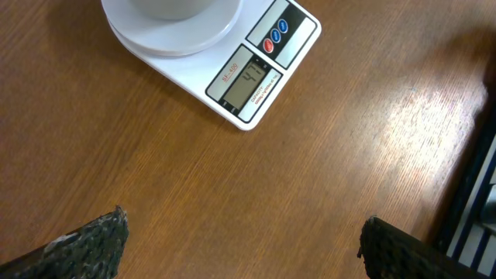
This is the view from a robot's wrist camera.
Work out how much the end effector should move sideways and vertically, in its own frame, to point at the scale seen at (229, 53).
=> 1.9 cm left and 3.8 cm up.
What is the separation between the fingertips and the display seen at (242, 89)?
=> 18.7 cm.
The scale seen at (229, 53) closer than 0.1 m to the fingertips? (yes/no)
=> No.
